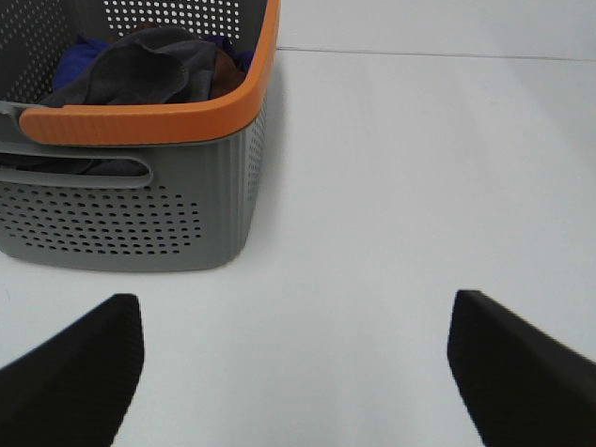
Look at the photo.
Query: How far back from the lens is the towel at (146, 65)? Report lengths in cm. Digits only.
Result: 44.6
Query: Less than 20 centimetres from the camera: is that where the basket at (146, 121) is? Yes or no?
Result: no
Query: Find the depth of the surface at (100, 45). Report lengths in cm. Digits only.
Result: 52.7
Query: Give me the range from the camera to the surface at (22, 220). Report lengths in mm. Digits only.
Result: 366
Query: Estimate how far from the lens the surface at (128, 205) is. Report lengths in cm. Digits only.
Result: 34.7
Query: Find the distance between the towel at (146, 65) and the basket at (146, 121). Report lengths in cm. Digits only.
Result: 19.8
